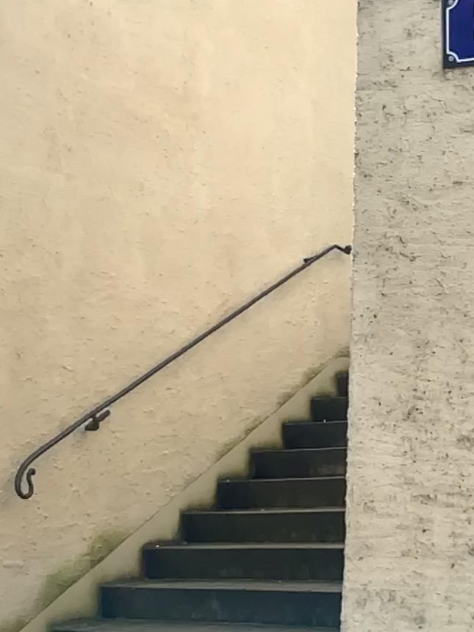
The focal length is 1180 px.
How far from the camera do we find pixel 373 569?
310cm

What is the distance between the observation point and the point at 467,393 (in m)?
3.13

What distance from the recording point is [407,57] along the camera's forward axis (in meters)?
3.39

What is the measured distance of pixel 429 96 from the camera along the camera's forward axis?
11.0ft
